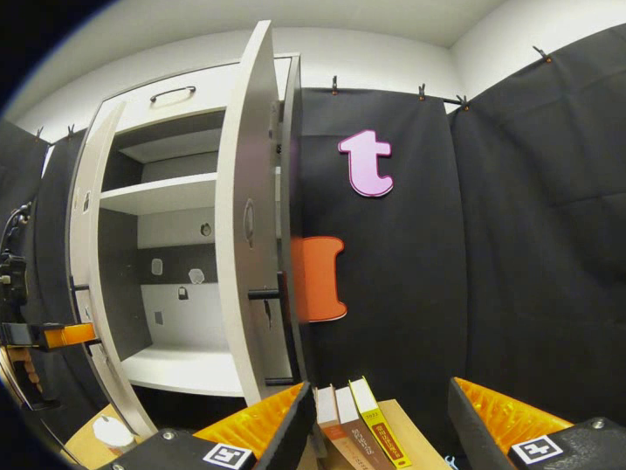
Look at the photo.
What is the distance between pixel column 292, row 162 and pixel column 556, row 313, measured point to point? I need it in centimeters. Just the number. 35.1
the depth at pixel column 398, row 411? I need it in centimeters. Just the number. 31.2
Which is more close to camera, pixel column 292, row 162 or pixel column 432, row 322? pixel column 292, row 162
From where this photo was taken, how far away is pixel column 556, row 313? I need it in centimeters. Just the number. 23.0
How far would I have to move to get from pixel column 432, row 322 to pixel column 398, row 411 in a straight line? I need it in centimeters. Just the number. 16.9
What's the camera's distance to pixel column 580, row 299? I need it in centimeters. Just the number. 19.8
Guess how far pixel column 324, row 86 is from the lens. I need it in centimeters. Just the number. 43.7
